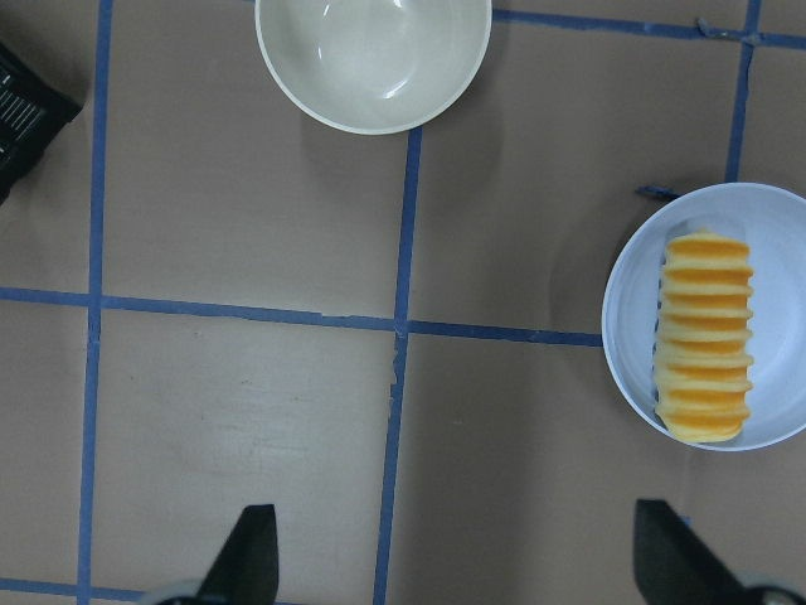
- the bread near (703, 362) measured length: 15.1 centimetres
